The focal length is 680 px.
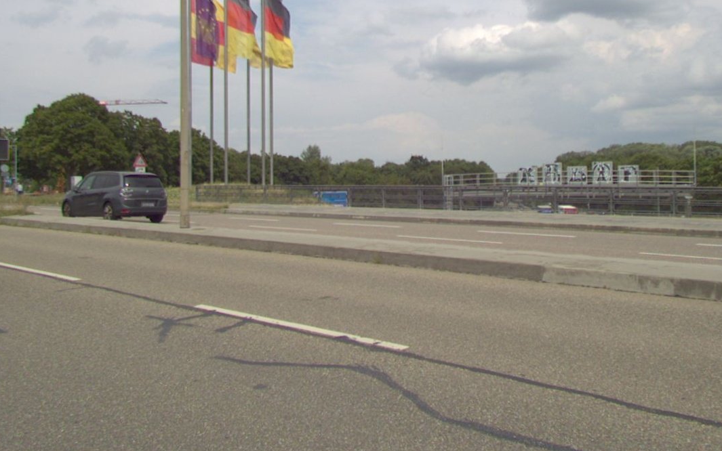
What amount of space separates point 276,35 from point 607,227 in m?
45.9

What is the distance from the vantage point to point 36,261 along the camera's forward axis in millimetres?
13293

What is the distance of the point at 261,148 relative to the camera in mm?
59921

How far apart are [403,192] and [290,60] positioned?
119 feet

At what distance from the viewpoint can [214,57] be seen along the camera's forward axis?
60.1 m

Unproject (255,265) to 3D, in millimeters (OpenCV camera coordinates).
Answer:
(-1794, 641, 11672)

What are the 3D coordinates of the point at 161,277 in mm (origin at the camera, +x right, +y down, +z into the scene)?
(-3064, 770, 10623)

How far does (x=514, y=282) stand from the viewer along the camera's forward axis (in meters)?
8.84

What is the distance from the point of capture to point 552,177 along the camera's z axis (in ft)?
162

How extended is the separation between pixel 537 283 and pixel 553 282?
0.21 m

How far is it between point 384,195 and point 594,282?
79.4ft

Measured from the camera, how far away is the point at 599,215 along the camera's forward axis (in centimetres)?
2513

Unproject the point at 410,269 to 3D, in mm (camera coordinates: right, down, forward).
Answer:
(735, 612, 10001)

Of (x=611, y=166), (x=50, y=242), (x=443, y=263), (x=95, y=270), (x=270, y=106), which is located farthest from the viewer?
(x=270, y=106)

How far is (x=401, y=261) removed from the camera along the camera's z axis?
33.5 ft

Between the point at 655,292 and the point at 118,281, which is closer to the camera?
the point at 655,292

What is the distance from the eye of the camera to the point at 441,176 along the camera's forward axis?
5089 cm

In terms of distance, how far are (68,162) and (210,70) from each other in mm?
26691

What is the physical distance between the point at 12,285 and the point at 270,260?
4.04m

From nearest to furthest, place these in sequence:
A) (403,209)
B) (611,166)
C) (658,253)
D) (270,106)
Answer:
(658,253) < (403,209) < (611,166) < (270,106)

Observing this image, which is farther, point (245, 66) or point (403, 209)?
point (245, 66)

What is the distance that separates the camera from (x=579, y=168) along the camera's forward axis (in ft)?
161
